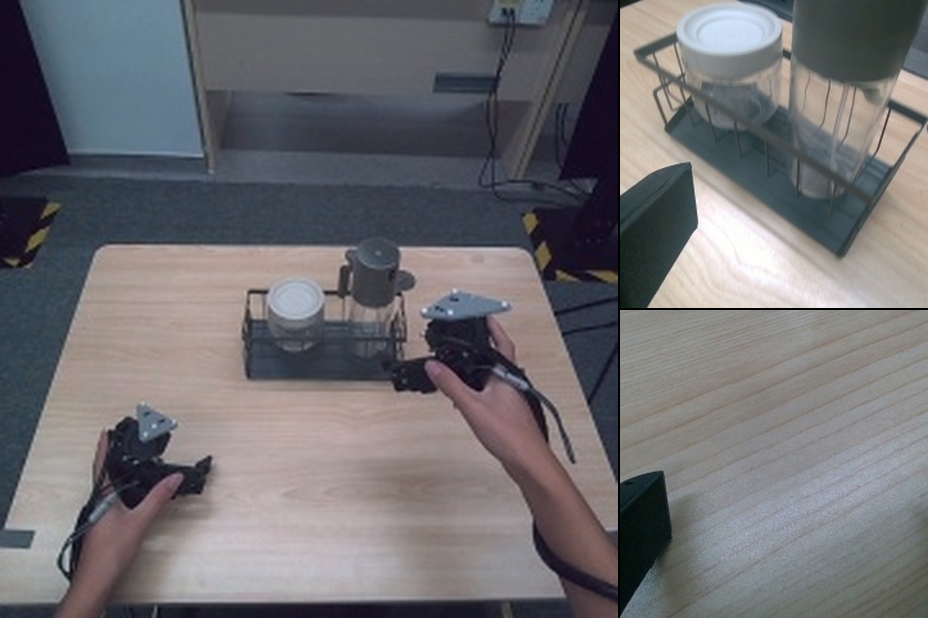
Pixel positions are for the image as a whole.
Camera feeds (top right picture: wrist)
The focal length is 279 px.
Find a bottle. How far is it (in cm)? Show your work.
Pixel: (850, 83)
Endpoints: (792, 52), (890, 92)
Size in pixels = √((890 - 792)² + (92 - 52)²) = 106 px
Physical size ≈ 6.1 cm
Distance from the camera = focal length × physical size / size in pixels = 279 × 6.1 / 106 = 16.1 cm
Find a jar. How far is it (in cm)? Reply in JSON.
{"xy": [730, 61], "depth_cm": 19.5}
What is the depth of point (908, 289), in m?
0.225
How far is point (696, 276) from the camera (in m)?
0.223
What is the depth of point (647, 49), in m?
0.243
